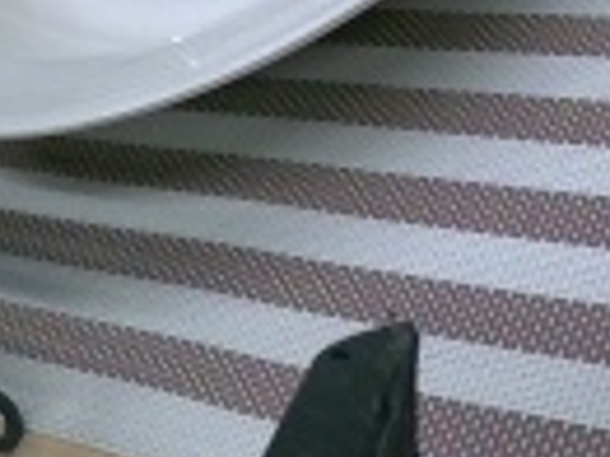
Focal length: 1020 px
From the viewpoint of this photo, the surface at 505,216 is 7.5 in away.
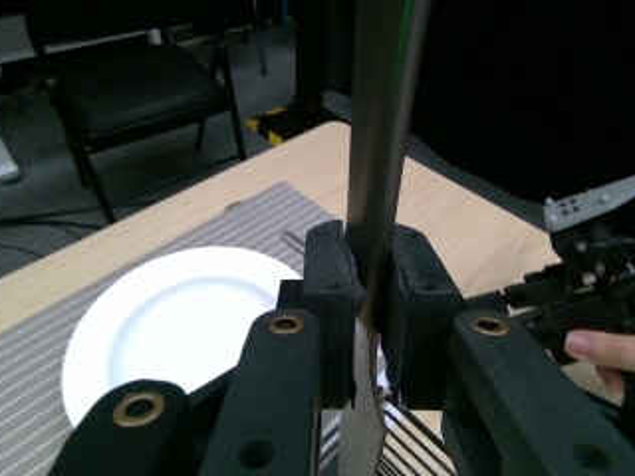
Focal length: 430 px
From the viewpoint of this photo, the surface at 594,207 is 11.1 in away.
